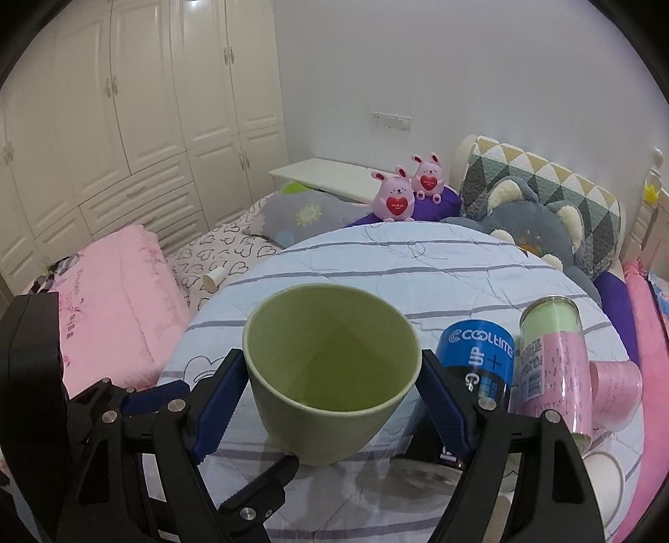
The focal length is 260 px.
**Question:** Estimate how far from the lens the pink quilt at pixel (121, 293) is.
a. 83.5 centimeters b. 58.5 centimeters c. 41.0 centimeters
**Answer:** b

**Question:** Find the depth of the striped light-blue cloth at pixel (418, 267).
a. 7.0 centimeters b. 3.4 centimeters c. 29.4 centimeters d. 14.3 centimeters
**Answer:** c

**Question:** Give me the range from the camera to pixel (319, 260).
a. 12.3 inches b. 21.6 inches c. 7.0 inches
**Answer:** a

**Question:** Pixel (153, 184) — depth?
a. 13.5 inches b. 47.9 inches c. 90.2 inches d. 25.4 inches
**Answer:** b

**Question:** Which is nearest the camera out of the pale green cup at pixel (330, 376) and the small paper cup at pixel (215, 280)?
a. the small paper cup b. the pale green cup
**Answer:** b

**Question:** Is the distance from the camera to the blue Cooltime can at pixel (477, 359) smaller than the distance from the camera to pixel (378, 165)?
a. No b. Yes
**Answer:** b

